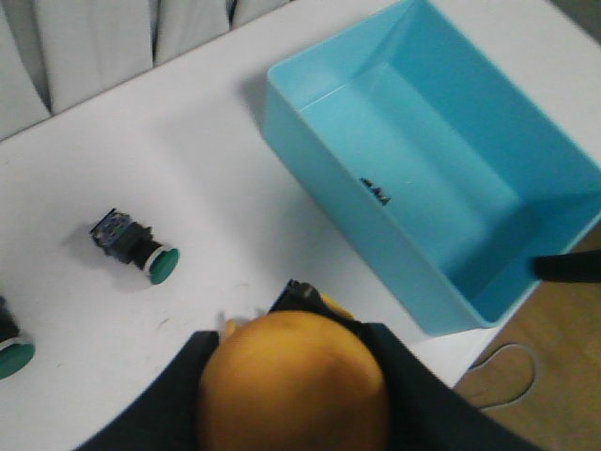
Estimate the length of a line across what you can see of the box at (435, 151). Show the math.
Real size ≈ 25.6 cm
Endpoints: (342, 231), (514, 85)
Apparent size = sqrt((514 - 342)^2 + (231 - 85)^2) = 226 px
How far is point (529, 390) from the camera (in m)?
1.270
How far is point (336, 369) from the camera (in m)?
0.100
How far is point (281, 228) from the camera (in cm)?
50.3
